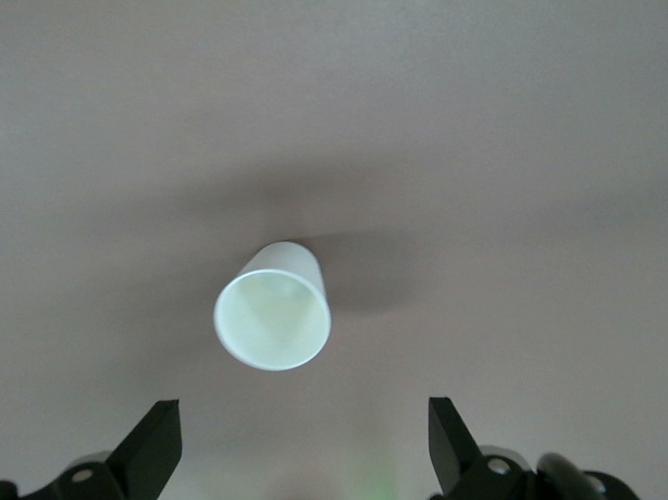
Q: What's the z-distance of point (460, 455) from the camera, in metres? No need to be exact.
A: 0.11 metres.
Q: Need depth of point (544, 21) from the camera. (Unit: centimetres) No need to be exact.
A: 28 centimetres.
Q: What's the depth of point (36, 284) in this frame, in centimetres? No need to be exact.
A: 36 centimetres.
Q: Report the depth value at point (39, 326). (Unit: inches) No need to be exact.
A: 15 inches.
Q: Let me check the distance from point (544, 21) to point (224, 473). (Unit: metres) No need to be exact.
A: 0.49 metres.
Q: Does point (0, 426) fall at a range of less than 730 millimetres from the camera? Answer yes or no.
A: Yes.
